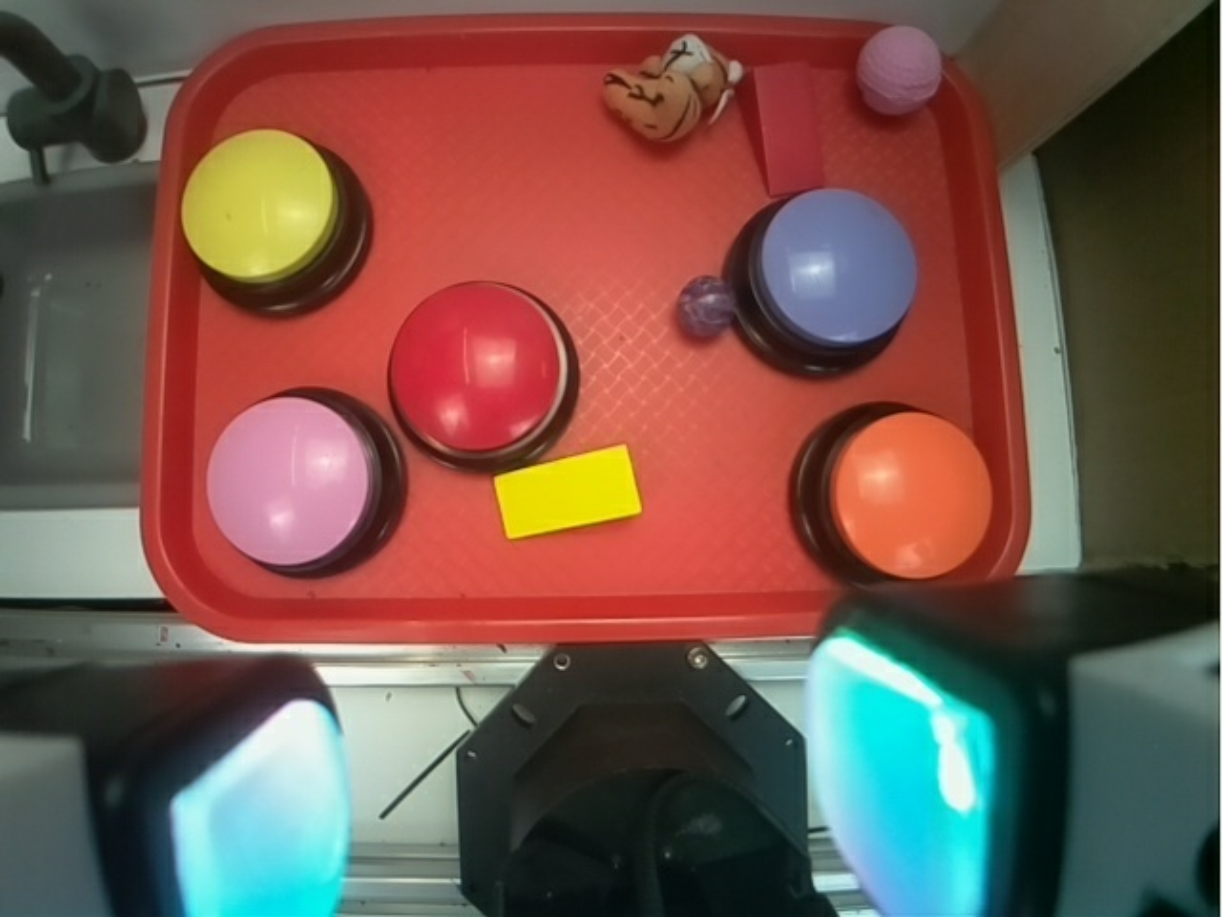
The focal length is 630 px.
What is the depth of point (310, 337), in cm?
30.0
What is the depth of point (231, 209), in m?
0.265
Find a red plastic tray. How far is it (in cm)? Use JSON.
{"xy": [573, 595], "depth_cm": 29.2}
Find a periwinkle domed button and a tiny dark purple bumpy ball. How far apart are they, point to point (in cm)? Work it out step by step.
Periwinkle domed button: at (831, 266), depth ≈ 26.8 cm
Tiny dark purple bumpy ball: at (703, 306), depth ≈ 27.6 cm
Difference across the image ≈ 5.7 cm
Depth difference = 27.6 - 26.8 = 0.8 cm
Total distance = √(difference across the image² + depth difference²) = √(5.7² + 0.8²) = 5.8 cm
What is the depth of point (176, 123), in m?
0.296
